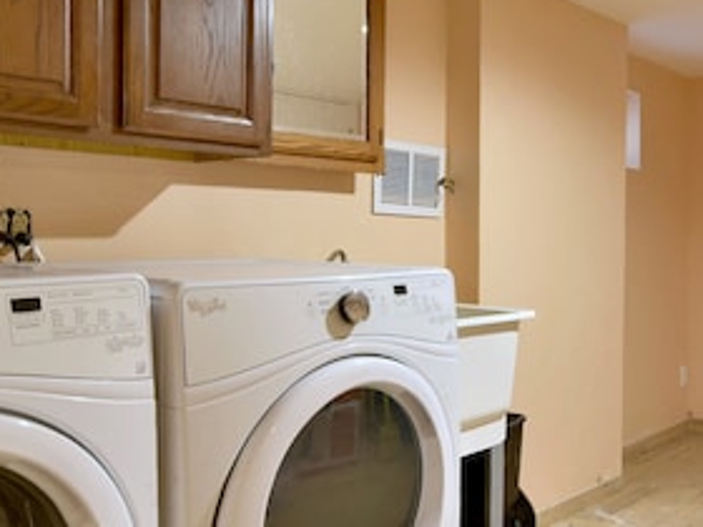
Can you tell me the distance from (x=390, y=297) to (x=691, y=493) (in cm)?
246

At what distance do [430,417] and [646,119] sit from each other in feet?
9.88

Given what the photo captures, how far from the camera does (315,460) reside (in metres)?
1.52

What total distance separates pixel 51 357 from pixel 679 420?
4.01 meters

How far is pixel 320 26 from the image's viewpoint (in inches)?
92.0

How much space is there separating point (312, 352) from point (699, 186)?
3726mm

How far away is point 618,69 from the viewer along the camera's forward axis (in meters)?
3.30

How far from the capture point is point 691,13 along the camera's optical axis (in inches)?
124

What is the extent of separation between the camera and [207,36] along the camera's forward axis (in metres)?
1.87

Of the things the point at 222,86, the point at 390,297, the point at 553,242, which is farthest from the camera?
the point at 553,242

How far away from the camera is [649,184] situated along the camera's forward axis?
4082mm

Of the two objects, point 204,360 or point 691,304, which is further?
point 691,304

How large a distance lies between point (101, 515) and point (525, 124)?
213cm

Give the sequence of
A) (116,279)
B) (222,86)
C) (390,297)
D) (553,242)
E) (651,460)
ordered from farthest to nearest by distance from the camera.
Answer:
1. (651,460)
2. (553,242)
3. (222,86)
4. (390,297)
5. (116,279)

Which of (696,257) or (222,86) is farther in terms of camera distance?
(696,257)

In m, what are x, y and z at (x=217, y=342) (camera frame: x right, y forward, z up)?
(-0.20, 1.31, -0.12)

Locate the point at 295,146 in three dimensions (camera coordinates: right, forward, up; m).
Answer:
(-0.15, 2.27, 0.33)

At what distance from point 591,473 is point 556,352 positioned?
0.58 m

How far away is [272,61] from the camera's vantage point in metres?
2.06

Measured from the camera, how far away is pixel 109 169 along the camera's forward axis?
80.7 inches

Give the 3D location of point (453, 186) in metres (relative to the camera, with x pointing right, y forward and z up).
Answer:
(0.37, 2.78, 0.27)

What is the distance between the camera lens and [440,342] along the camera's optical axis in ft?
5.35

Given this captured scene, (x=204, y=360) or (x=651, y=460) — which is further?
(x=651, y=460)
